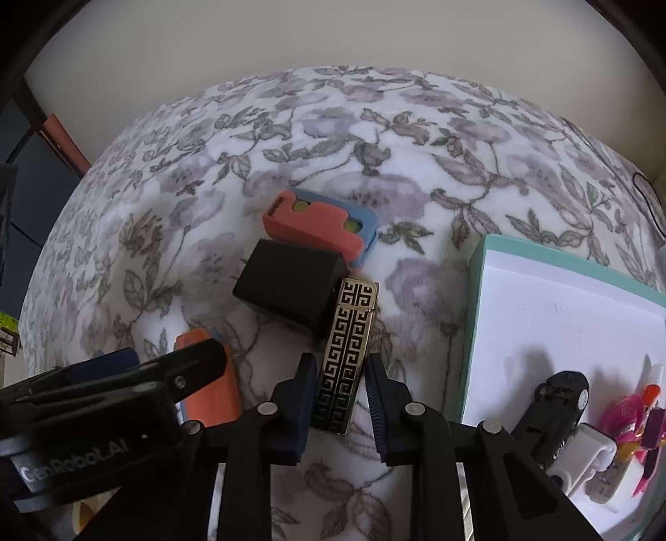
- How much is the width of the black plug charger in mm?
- approx. 39 millimeters
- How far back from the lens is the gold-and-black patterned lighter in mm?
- approx. 125 millimeters
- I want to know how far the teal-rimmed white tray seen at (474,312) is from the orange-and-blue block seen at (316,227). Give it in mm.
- approx. 98 millimeters
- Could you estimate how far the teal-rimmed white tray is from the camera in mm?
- approx. 110 millimeters
